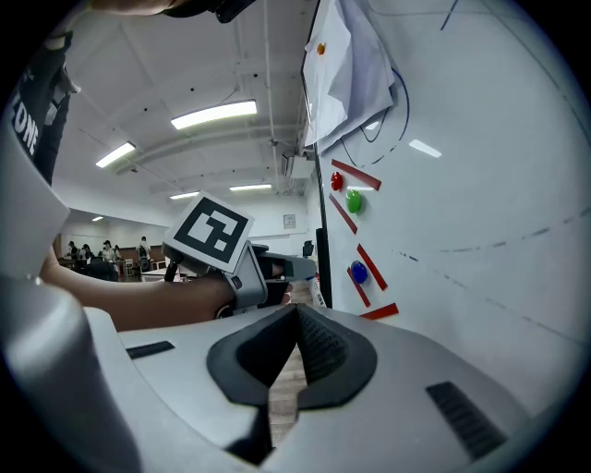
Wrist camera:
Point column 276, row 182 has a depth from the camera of 161.9 inches.
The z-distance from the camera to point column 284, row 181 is 166.5 inches.
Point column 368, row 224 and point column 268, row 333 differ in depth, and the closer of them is point column 268, row 333.
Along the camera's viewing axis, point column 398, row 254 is 4.2 inches out.
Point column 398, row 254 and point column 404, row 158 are 3.2 inches apart.
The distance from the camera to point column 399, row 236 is 4.1 inches.
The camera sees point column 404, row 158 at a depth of 3.4 inches.
